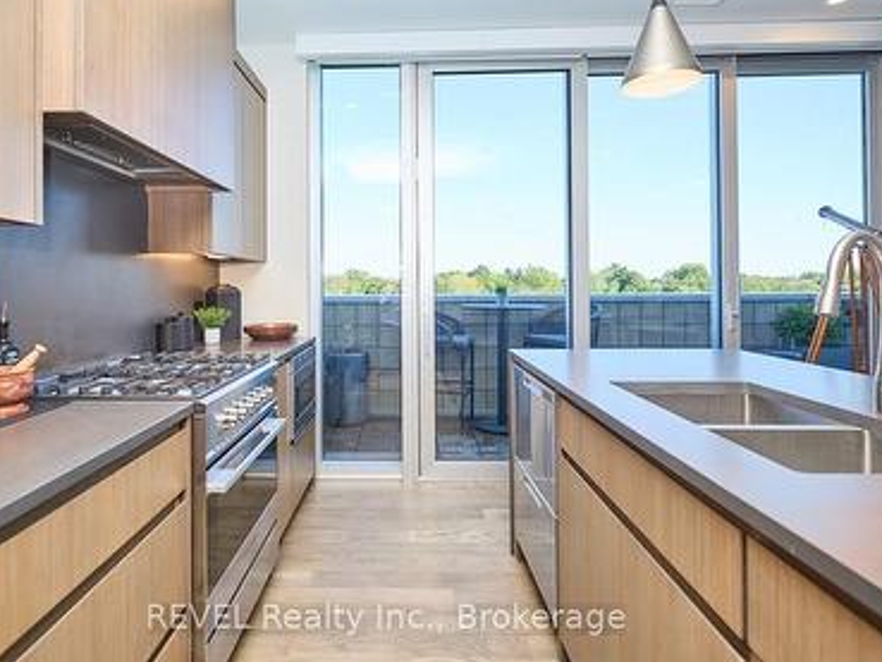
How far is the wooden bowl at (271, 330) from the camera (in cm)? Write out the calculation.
Opposite edges: (243, 330), (298, 329)
True span ≈ 34.6 cm
Span in the image = √((298 − 243)² + (330 − 329)²) = 55 px
Focal length ≈ 600 px
Distance from the camera = focal length × true span ÷ span in the image = 600 × 34.6 ÷ 55 = 377.5 cm
